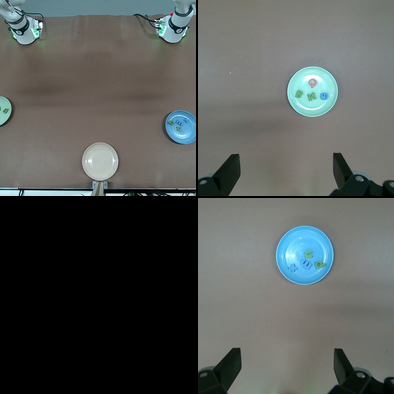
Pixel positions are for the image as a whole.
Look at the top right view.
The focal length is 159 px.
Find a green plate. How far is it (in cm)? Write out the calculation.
Pixel: (312, 91)
Edge pixels: (287, 91), (338, 91)
Size in pixels = 338 − 287 = 51 px
Real size ≈ 20.1 cm
Depth = focal length × real size ÷ size in pixels = 159 × 20.1 ÷ 51 = 62.7 cm
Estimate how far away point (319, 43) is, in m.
0.62
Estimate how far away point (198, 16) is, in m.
0.61
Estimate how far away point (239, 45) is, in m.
0.62
